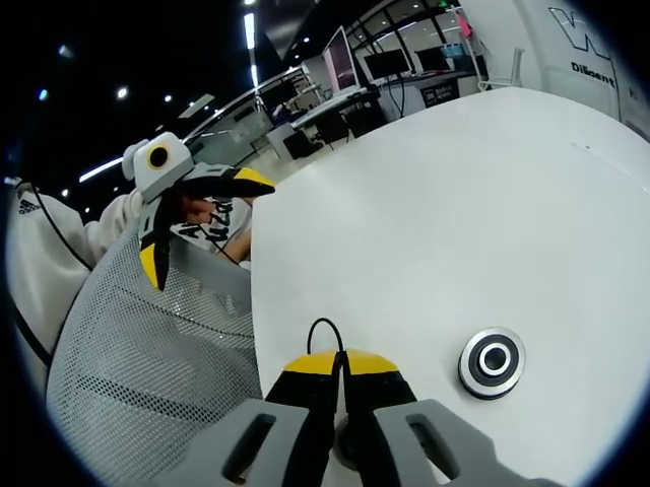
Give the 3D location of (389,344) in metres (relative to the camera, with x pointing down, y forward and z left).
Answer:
(0.067, 0.138, -0.039)

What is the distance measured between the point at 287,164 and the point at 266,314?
3978 millimetres

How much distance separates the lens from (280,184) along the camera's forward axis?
1.655 ft

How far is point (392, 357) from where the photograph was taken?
0.130m

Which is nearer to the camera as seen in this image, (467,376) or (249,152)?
(467,376)

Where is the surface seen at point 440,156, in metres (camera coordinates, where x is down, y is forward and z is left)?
(-0.145, 0.283, -0.164)

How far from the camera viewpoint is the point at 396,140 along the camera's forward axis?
1.305ft

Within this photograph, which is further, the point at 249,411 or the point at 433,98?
the point at 433,98

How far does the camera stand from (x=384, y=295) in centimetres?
16.9

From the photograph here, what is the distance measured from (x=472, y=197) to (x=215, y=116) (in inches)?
241.16

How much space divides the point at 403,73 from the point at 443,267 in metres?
2.871

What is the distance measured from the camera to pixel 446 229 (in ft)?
0.608

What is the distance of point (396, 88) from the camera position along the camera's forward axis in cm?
161.4

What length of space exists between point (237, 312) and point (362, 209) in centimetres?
20.2

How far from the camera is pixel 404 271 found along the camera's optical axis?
176mm

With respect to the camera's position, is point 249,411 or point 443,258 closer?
point 249,411

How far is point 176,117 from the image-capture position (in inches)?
123.48

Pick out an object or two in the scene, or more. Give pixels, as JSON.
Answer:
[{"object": "mesh chair", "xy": [142, 345]}]
